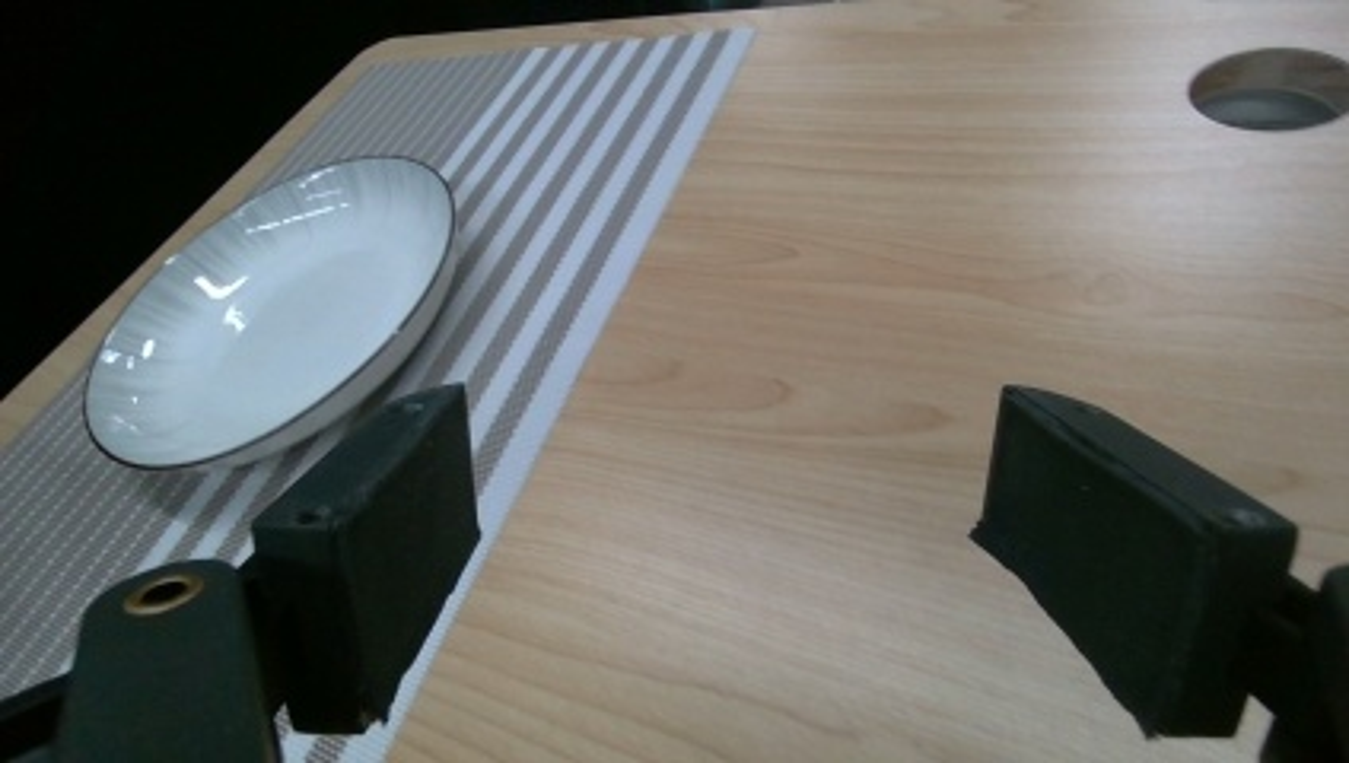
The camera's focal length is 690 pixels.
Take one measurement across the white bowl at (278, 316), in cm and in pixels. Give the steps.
Actual size: about 17.3 cm
Edges: (97, 440), (452, 204)
Size in pixels = sqrt((452 - 97)^2 + (440 - 204)^2) = 426 px
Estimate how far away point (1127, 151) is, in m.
0.251
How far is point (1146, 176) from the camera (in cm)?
24.2
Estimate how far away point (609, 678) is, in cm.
19.3
